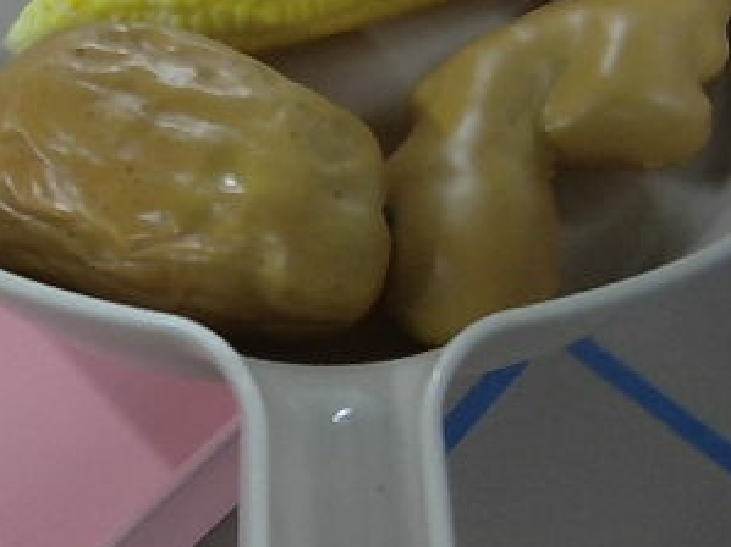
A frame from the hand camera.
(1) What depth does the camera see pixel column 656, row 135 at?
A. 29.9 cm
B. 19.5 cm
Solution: B.
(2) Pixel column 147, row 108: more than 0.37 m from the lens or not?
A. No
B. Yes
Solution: A.
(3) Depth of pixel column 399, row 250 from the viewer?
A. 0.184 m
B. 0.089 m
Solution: A.
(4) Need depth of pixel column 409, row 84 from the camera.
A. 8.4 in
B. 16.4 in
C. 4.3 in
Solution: A.
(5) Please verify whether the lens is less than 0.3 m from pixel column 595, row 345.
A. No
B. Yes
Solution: A.
